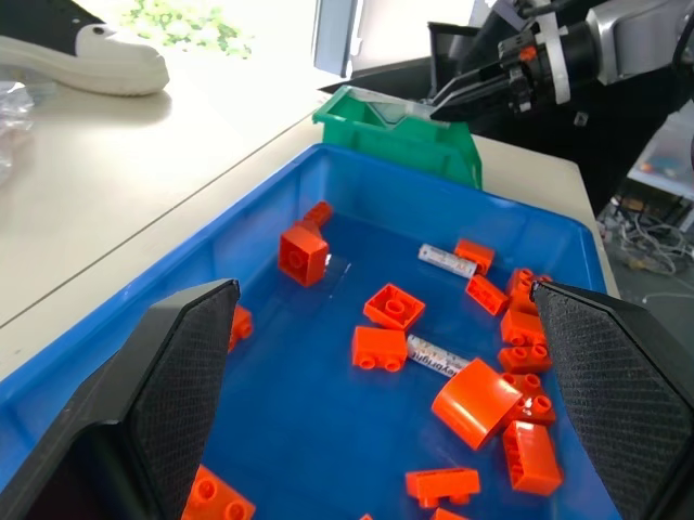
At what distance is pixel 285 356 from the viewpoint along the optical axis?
249 mm

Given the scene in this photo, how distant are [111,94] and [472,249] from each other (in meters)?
0.467

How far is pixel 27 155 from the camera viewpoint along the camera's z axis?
0.380m

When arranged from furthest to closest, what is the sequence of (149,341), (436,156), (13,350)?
(436,156) > (13,350) > (149,341)

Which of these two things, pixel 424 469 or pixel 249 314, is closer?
pixel 424 469

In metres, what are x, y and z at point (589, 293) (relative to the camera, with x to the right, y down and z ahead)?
(0.050, 0.006, 0.087)

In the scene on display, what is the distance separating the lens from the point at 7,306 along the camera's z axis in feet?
0.817

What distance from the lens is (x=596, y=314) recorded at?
7.8cm

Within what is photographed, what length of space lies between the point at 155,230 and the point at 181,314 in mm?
281

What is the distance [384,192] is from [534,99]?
0.150 metres

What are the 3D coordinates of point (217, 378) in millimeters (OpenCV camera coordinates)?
(-26, 23, 87)

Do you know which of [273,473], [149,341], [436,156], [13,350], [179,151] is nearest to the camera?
[149,341]

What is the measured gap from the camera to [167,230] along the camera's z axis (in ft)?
1.082

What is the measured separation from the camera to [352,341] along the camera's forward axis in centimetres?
25.8

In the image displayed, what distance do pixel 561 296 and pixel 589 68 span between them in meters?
0.331

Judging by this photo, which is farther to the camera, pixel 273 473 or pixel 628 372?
pixel 273 473

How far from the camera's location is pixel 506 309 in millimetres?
308

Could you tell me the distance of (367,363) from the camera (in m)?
0.251

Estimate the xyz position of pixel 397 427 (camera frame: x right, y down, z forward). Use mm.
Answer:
(27, 86, 225)

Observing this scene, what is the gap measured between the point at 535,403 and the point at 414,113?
32.7 cm

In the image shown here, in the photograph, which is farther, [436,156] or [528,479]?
[436,156]

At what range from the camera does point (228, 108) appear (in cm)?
55.3

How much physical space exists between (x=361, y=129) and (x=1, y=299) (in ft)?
0.938
